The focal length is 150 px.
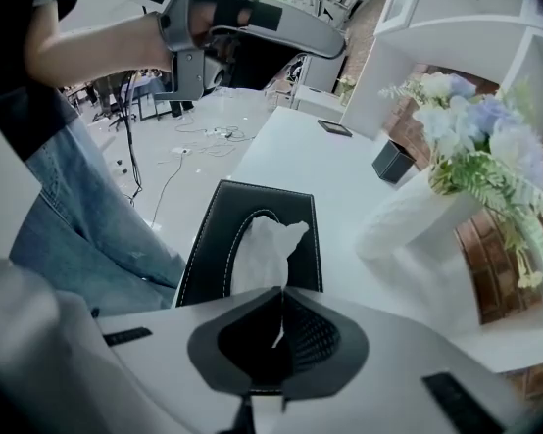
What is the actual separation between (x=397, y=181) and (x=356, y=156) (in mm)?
180

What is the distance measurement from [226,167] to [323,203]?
1.17m

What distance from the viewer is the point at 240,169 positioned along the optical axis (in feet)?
1.10

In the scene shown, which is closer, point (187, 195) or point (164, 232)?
point (164, 232)

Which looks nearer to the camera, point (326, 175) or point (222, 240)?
point (222, 240)

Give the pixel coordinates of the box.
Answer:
(210, 248)

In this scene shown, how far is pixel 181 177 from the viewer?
1116 mm

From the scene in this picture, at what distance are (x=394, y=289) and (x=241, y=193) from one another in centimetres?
31.0

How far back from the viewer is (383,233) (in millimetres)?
187

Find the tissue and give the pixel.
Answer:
(265, 248)

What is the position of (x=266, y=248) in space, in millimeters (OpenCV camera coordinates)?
(-5, 28, 129)

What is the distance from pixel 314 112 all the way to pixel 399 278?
4.295 feet

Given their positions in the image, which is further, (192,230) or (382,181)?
(192,230)

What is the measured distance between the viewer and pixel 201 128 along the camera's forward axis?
1610mm

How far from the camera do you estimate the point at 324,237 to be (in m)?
0.26

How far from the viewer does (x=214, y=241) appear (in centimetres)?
13.2

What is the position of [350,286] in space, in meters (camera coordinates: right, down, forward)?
(0.127, 0.115, 0.209)

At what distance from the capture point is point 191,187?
1077mm

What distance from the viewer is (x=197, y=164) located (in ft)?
4.05
